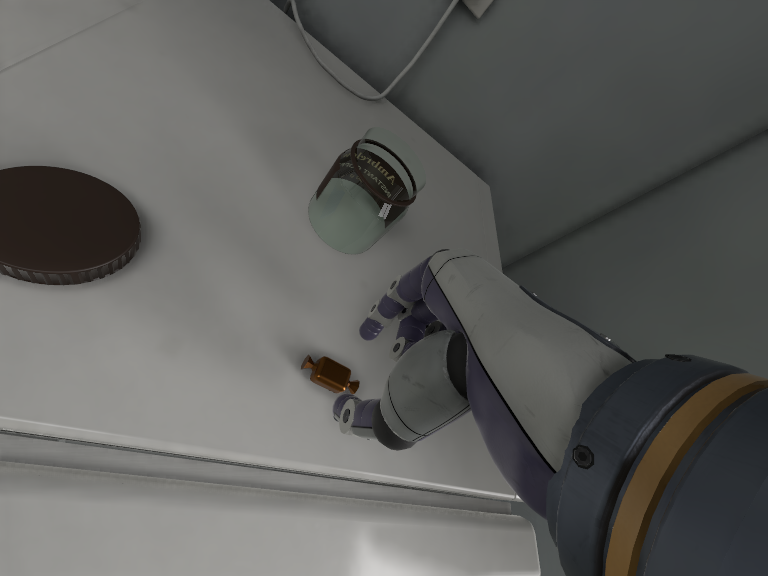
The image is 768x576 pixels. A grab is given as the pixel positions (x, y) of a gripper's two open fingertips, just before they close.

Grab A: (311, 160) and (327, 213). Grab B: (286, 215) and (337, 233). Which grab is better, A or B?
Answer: A

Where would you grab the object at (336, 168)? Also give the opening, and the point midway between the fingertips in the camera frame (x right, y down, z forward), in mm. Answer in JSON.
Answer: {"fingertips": [[308, 179], [335, 192]], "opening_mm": 25, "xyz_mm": [-54, -88, 256]}

